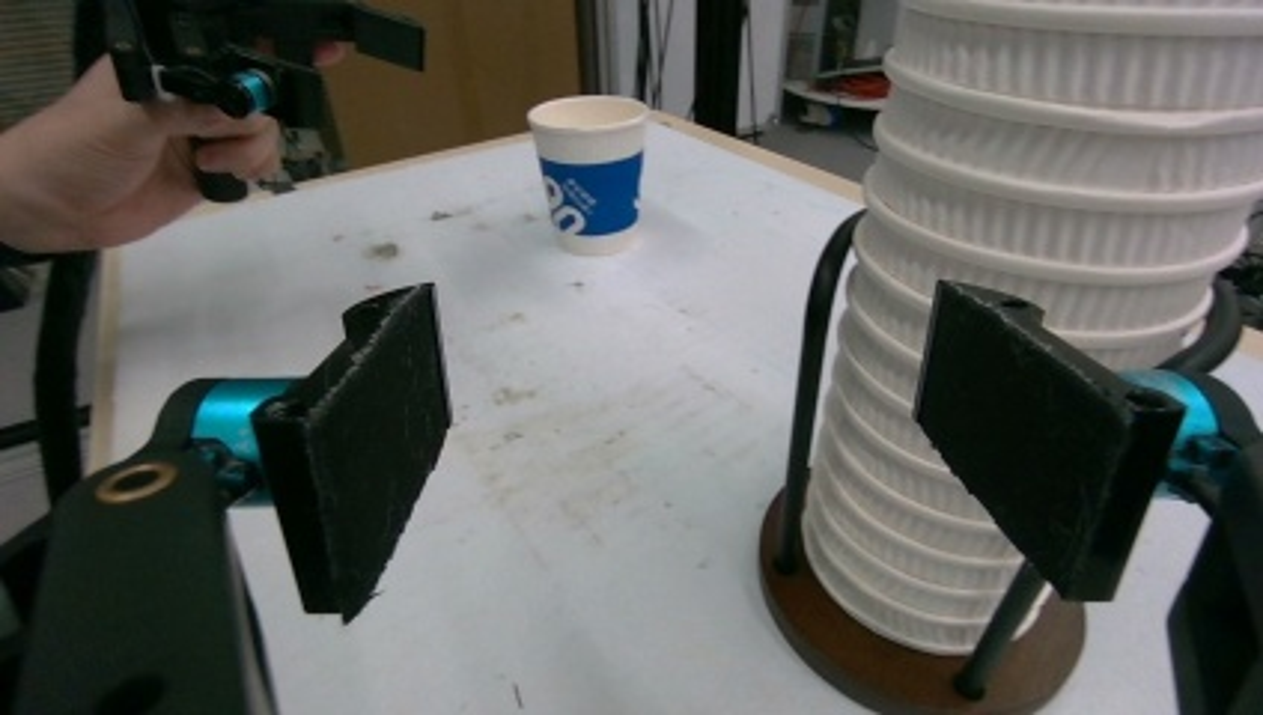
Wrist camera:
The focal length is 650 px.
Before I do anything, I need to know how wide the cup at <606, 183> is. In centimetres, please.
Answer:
6 cm
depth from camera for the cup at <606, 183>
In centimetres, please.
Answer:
42 cm
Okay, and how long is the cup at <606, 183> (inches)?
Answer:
5 in
